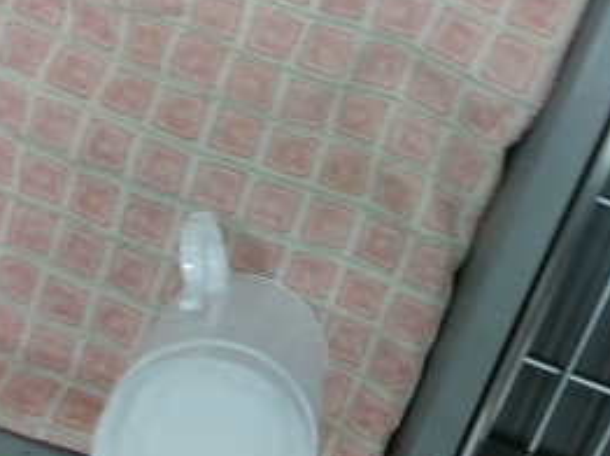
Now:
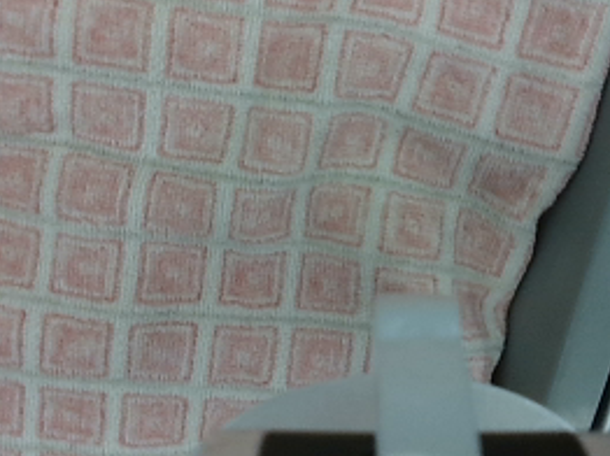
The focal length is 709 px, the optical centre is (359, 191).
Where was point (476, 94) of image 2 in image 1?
[472, 43]
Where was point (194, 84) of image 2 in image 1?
[278, 1]
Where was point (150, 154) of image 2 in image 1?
[239, 45]
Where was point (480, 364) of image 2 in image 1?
[444, 253]
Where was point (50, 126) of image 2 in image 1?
[177, 11]
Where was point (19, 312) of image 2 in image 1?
[129, 134]
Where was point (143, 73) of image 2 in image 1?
out of view
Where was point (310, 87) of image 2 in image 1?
[356, 16]
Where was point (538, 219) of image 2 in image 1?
[507, 150]
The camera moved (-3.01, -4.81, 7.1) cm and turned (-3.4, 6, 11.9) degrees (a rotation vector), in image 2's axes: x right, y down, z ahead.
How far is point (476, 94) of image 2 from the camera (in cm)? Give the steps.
Same point in image 1: (472, 43)
Lens distortion: small
Corrected for the turn = (472, 43) rotated by (3.4, -6, -11.9) degrees = (361, -12)
Parallax in x = 361 - 476 = -115 px
Pixels from centre = 361 - 359 = 2 px
Depth = (focal length * move right - pixels from centre * move ahead) / parallax = (709 * (-3.01) - 2 * 7.1) / (-115) = (-2134.09 - 14.2) / (-115) = -2148.29 / (-115) = 18.7 cm
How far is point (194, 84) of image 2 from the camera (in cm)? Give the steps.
Same point in image 1: (278, 1)
Lens distortion: small
Corrected for the turn = (278, 1) rotated by (3.4, -6, -11.9) degrees = (156, -19)
Parallax in y = -19 - 84 = -103 px
Pixels from centre = -19 - 191 = -210 px
Depth = (focal length * move down - pixels from centre * move ahead) / parallax = (709 * (-4.81) - (-210) * 7.1) / (-103) = (-3410.29 - (-1491)) / (-103) = -1919.29 / (-103) = 18.6 cm
